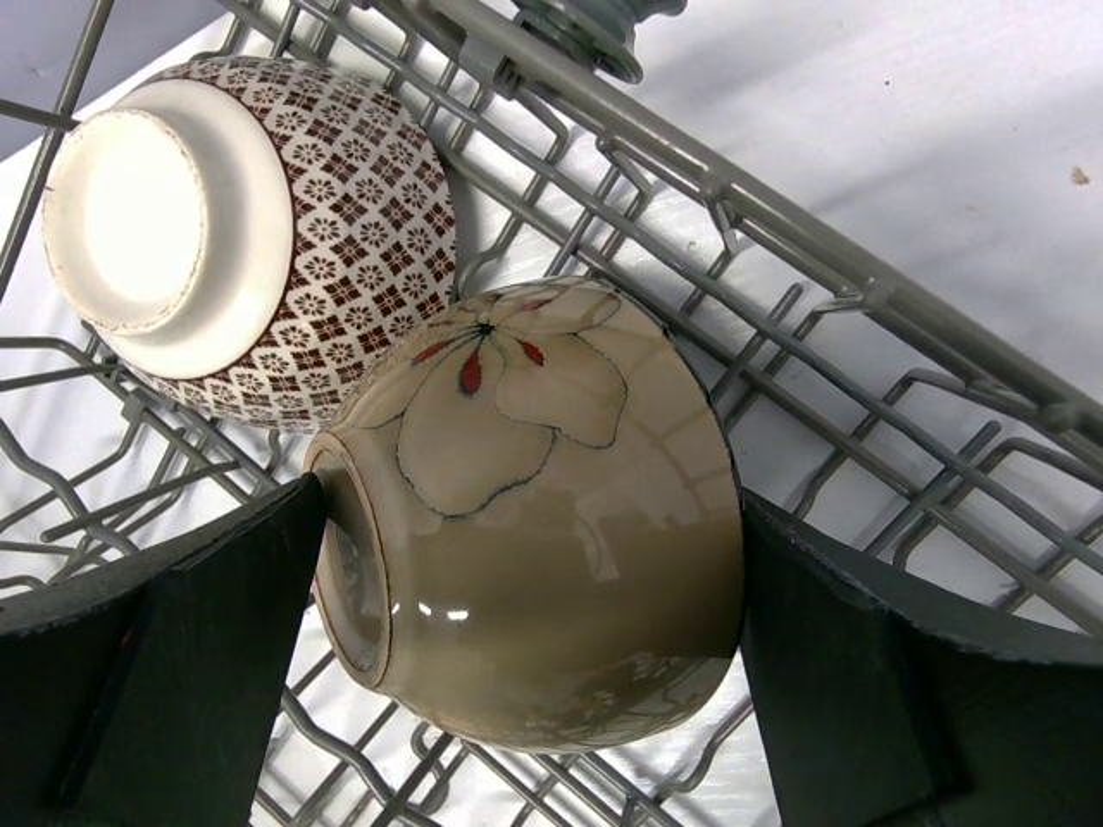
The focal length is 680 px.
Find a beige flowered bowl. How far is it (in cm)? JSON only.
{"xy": [535, 517], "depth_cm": 11.0}
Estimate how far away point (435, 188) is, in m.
0.197
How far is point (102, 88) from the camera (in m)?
0.249
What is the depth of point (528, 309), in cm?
13.1
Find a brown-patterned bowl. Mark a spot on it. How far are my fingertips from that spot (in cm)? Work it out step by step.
Where the fingertips would meet: pixel (522, 498), depth ≈ 14.9 cm
Brown-patterned bowl: pixel (242, 240), depth ≈ 16.2 cm
Ahead = object depth − fingertip depth = 16.2 − 14.9 = 1.3 cm
Right of the fingertips ≈ -6.8 cm
Down from the fingertips ≈ -6.1 cm
Total distance = √(ahead² + right² + down²) = √(1.3² + (-6.8)² + (-6.1)²) = 9.2 cm
